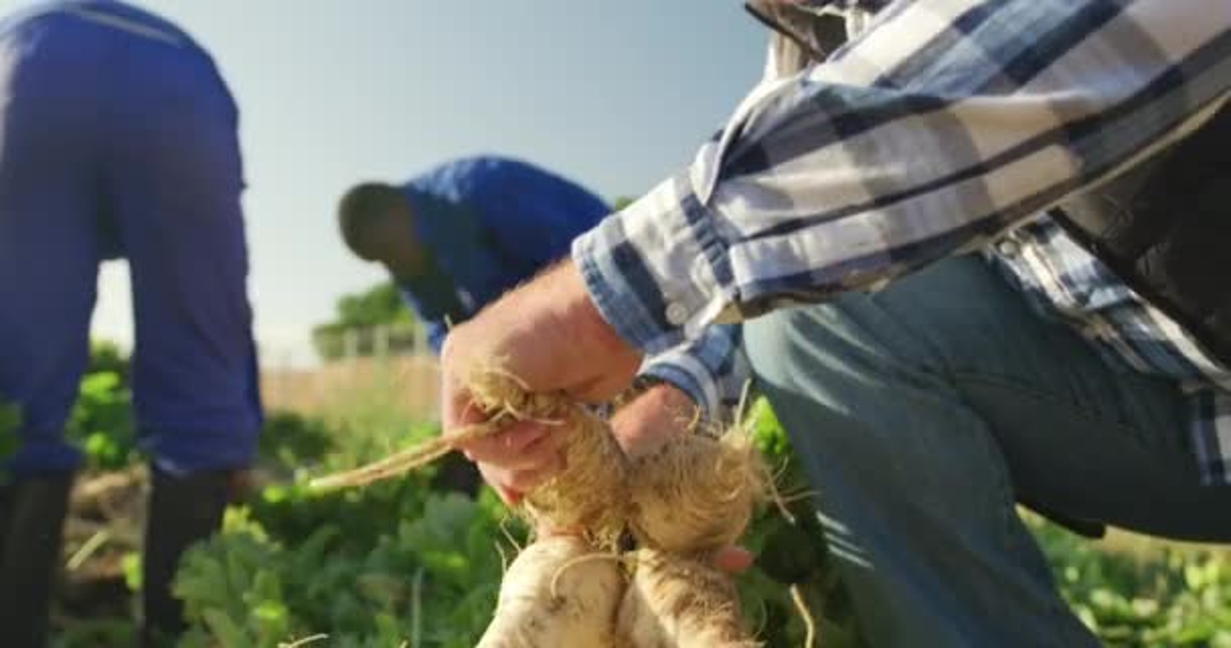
Please report the distance between the lens and the harvested root vegetable @ 555,497. (in inches)
roughly 50.3 in
Does the shirt cuff @ 657,268 or the spot at pixel 901,454 sit farther from the camera?
the spot at pixel 901,454
Ranking the spot at pixel 687,389 and the spot at pixel 1120,1 by distance from the camera, which comes out farther?
the spot at pixel 687,389
If I'm looking through this camera, how far away is the spot at pixel 1108,35, in inches?
roughly 41.7 in
